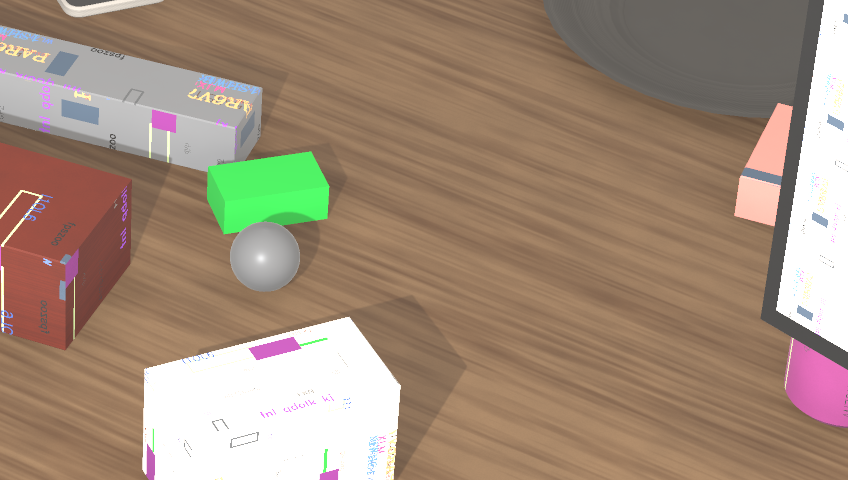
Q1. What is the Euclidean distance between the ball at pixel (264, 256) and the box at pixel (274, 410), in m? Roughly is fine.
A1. 0.2

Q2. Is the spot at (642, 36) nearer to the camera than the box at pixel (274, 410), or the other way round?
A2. box at pixel (274, 410)

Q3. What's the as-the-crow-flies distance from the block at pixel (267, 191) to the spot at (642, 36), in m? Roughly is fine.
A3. 0.3

